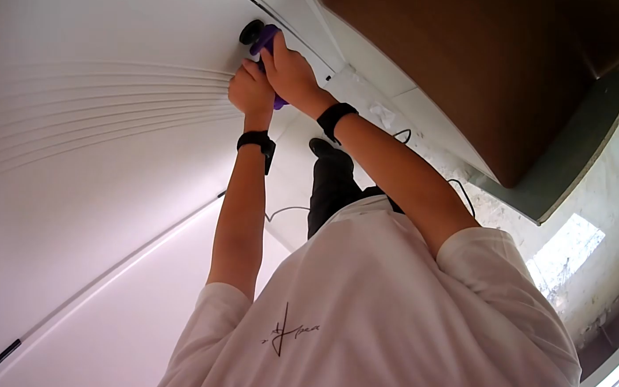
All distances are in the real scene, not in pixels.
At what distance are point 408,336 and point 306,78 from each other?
15.42 inches

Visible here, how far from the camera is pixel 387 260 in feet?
1.02

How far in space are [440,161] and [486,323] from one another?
129.0 centimetres

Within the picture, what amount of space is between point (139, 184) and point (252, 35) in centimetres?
51.3

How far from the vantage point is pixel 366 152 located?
38.9 centimetres

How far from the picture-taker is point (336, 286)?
29.7cm

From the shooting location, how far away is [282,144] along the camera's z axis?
4.992 feet

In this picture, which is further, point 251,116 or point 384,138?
point 251,116

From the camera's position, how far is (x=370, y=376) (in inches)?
6.84

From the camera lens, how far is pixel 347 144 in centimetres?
40.0

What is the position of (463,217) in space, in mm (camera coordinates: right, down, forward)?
(197, 32, 307)

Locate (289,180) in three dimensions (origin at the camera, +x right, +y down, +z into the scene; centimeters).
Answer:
(-11.3, -7.2, 155.6)

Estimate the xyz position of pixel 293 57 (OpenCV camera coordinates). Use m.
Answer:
(-0.027, -0.226, 0.412)

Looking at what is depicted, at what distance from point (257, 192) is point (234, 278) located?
14.7 cm

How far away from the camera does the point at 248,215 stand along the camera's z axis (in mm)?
412

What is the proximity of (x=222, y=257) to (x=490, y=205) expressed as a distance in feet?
4.95

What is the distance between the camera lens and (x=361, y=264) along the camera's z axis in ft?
1.06

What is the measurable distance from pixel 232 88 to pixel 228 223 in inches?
9.64

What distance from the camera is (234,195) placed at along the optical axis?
0.42m
